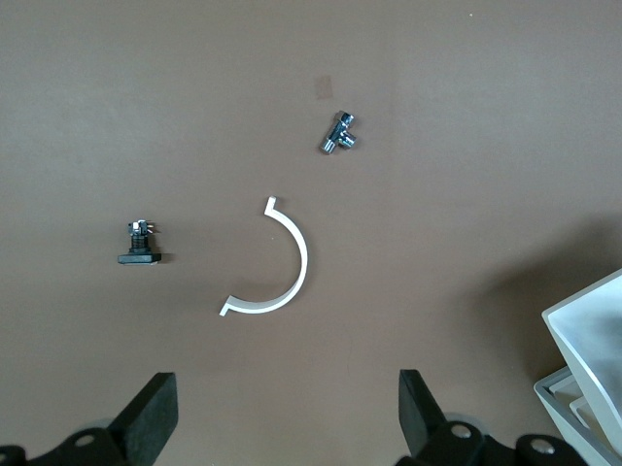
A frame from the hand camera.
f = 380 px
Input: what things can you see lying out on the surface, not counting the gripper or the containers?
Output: a white curved piece, a shiny t-shaped fitting, a black and silver part
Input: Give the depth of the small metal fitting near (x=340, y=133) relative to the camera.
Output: 0.512 meters.
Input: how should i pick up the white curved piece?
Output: pinch it gently across its thin band
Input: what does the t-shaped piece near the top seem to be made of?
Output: it looks like shiny metal, maybe chrome-plated.
